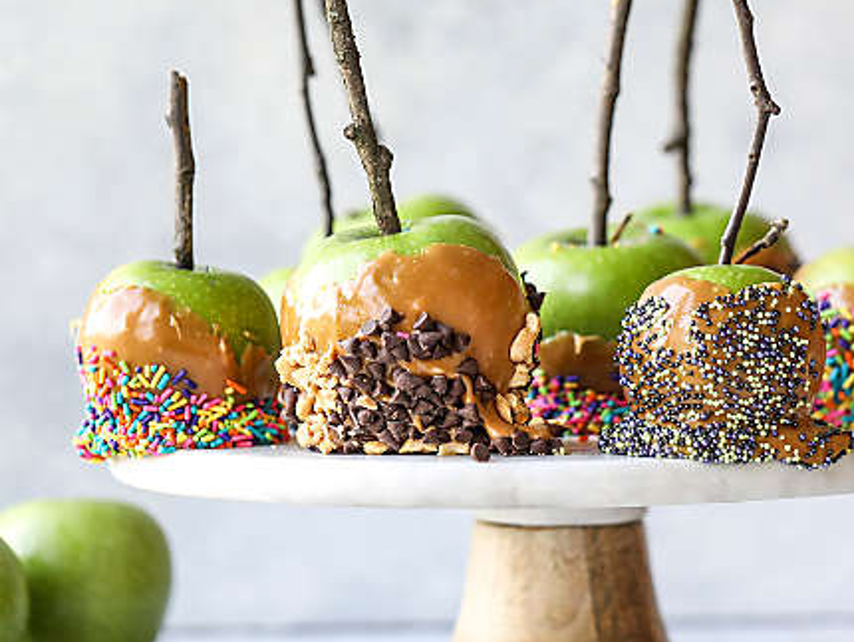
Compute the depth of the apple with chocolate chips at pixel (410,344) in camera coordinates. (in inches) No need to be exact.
Looks like 33 in.
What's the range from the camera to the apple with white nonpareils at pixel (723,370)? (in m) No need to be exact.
It's roughly 0.84 m from the lens.
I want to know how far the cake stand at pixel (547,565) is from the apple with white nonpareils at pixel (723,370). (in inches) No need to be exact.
Close to 6 in.
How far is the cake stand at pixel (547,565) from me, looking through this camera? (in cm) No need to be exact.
Around 95 cm.
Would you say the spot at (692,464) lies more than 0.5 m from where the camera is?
Yes
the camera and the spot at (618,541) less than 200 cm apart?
Yes
